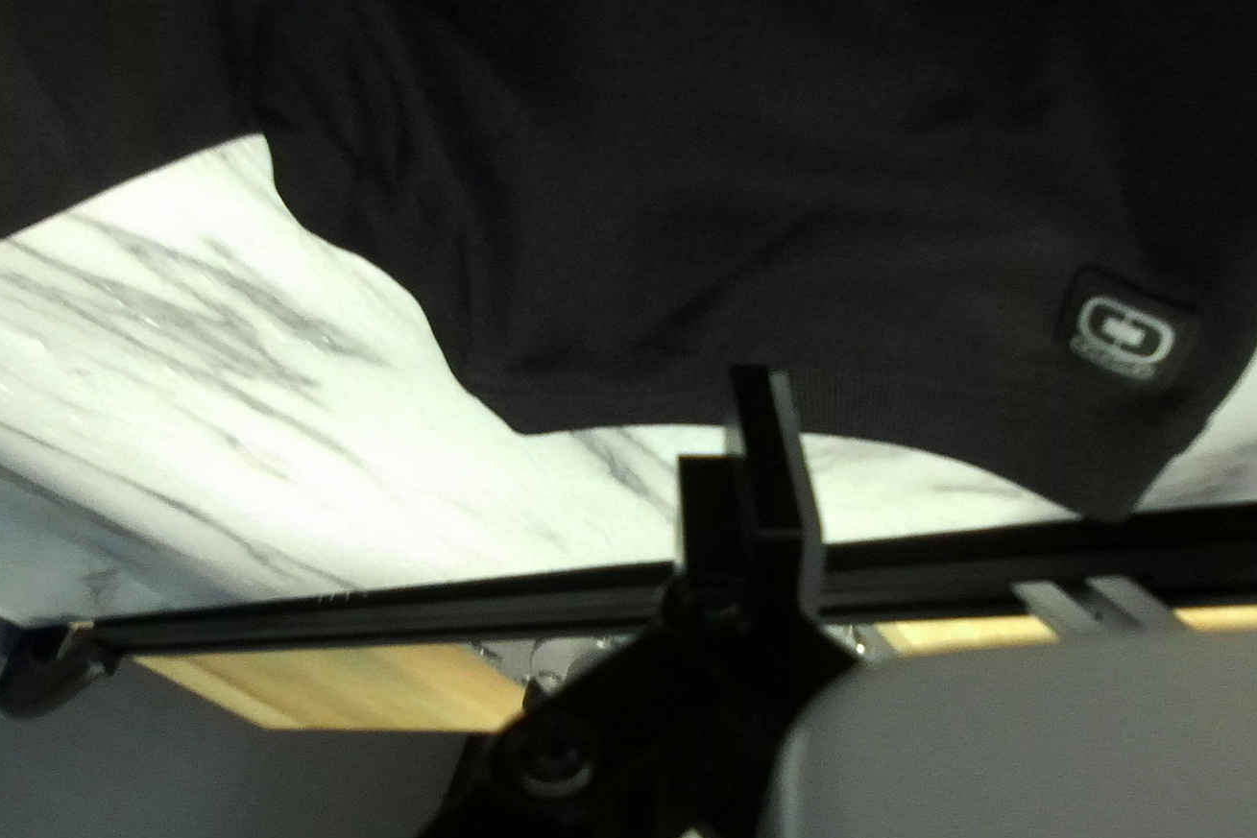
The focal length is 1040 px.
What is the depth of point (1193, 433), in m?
0.199
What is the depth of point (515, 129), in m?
0.191
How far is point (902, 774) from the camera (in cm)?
6.8
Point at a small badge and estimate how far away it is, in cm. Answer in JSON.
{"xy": [1125, 331], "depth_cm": 18.8}
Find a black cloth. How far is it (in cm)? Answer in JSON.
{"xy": [882, 130], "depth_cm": 17.3}
